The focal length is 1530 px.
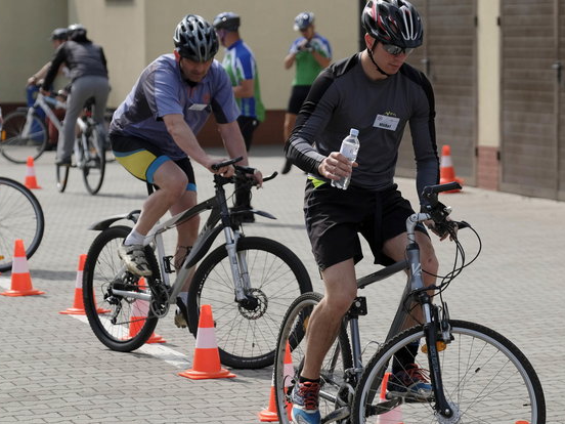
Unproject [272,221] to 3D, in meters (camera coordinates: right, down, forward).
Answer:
(-0.09, 0.09, 14.72)

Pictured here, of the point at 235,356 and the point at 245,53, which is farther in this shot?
the point at 245,53

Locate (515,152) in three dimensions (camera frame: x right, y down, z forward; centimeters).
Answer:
(256, -66, 1687)

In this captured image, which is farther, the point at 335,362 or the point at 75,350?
the point at 75,350

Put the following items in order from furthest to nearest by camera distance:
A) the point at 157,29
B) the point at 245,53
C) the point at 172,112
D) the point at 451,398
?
the point at 157,29, the point at 245,53, the point at 172,112, the point at 451,398

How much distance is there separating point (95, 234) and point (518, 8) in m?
5.56

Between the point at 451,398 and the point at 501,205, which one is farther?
the point at 501,205

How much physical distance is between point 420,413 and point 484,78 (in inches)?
473

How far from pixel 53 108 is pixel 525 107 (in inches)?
373

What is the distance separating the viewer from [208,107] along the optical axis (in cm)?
827

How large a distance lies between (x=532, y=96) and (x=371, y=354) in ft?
28.9

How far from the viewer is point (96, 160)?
1774 cm

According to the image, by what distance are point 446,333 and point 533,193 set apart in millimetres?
11457

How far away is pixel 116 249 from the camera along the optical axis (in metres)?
8.48

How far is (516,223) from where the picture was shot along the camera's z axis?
47.5ft

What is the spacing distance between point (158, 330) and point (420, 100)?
3.51 metres

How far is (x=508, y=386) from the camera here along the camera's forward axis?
567 cm

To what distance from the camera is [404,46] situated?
19.0ft

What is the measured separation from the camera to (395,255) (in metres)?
6.09

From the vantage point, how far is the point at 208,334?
770cm

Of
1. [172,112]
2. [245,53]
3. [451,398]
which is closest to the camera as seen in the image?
[451,398]

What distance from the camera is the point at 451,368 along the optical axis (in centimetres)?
606

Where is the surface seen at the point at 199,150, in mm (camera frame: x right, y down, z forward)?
(-425, -316, 7809)
